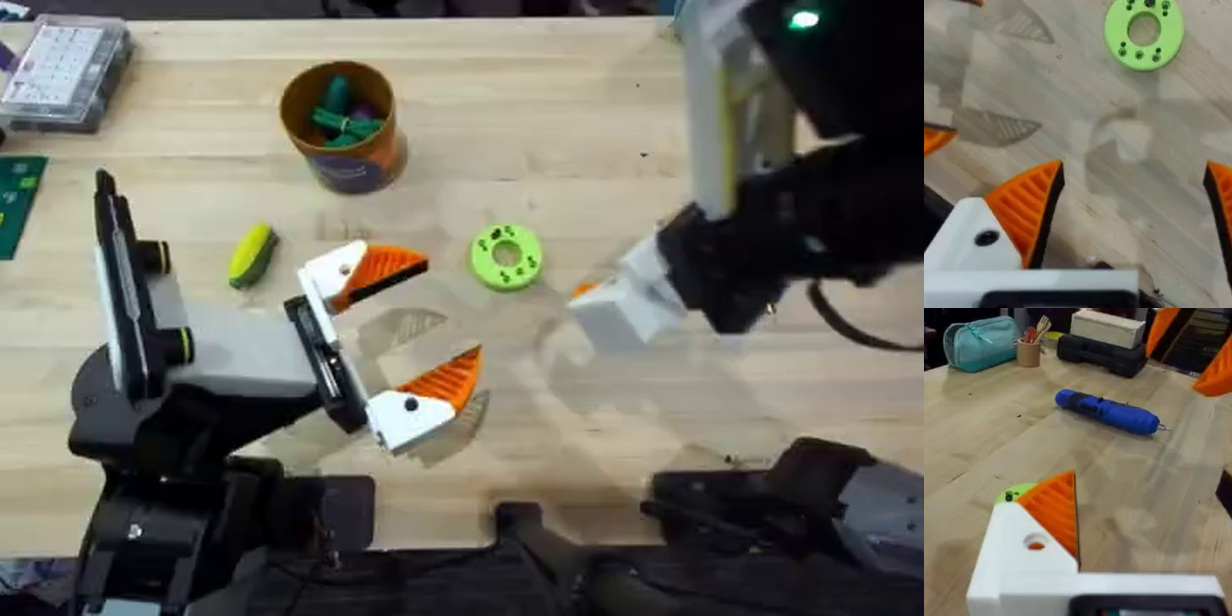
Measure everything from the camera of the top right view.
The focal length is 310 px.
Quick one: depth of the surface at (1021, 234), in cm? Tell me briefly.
The surface at (1021, 234) sits 12.8 cm from the camera.
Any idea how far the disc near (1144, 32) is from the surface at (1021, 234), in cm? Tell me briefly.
The estimated distance from the surface at (1021, 234) to the disc near (1144, 32) is 30.5 cm.
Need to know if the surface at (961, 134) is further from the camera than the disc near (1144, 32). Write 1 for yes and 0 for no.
1
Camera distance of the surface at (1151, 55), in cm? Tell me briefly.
The surface at (1151, 55) is at a depth of 34.5 cm.
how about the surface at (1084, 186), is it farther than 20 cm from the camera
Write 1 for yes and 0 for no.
1
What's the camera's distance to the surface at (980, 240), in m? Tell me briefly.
The surface at (980, 240) lies at roughly 0.120 m from the camera.
